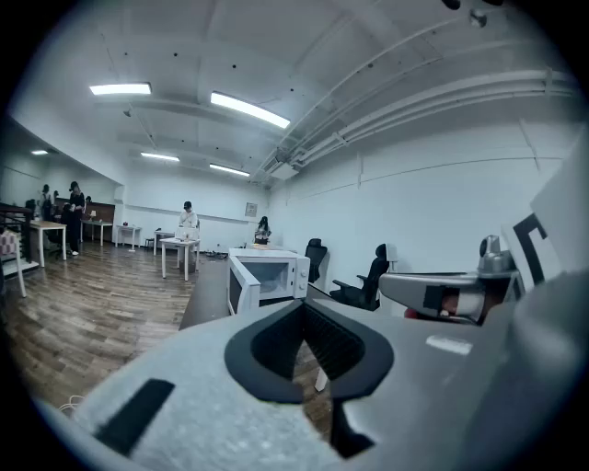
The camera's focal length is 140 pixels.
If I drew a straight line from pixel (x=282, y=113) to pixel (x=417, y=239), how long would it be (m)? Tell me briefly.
Roughly 3.25 m in a straight line.
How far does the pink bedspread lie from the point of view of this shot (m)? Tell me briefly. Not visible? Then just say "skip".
skip
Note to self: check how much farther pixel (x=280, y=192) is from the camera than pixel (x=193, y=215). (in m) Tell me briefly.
Pixel (x=280, y=192) sits 1.75 m further back.
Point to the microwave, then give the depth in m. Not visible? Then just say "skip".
(x=274, y=275), 0.92 m
